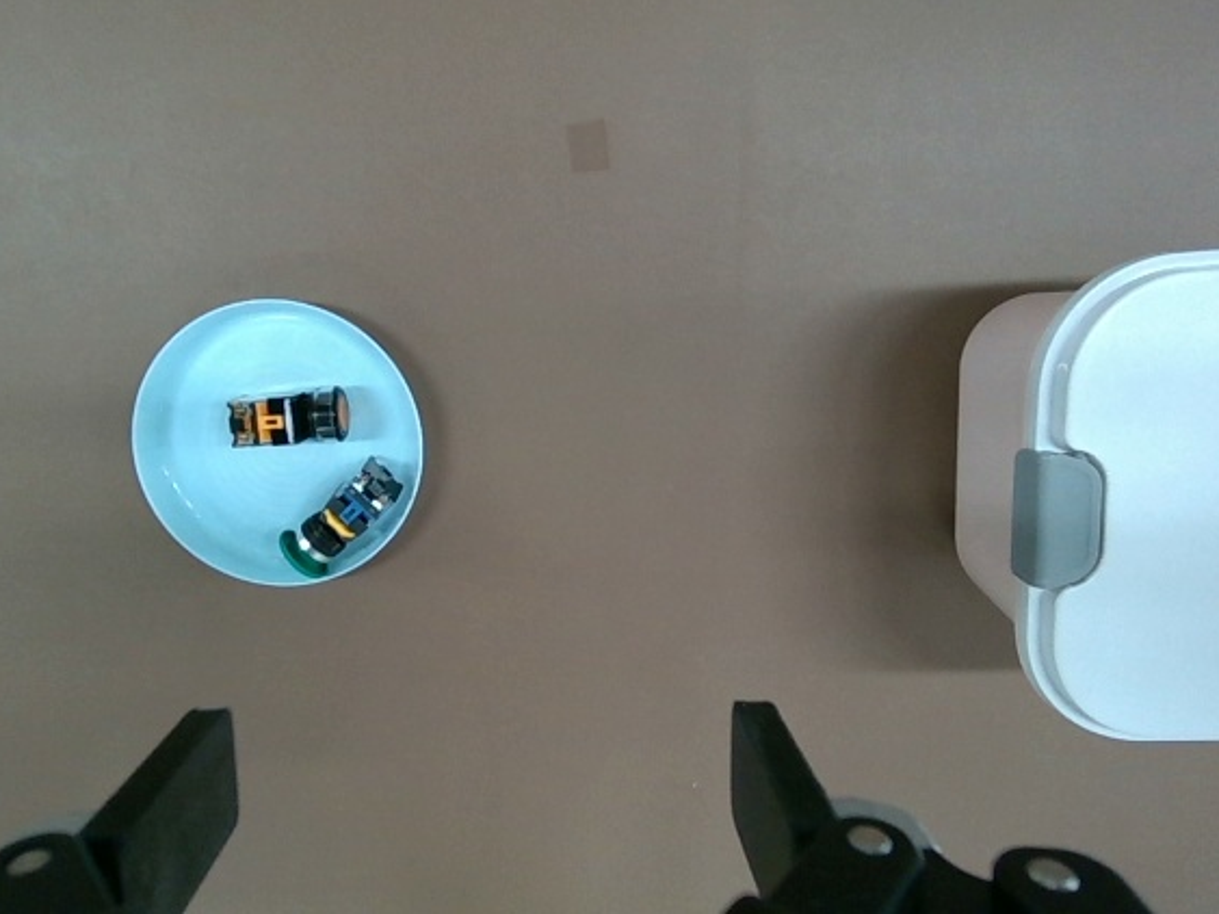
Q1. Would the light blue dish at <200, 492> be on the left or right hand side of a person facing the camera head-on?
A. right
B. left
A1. A.

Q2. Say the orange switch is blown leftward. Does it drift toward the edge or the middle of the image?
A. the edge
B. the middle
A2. A.

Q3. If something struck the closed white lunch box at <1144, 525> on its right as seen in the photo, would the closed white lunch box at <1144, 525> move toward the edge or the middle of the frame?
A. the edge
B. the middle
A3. B.

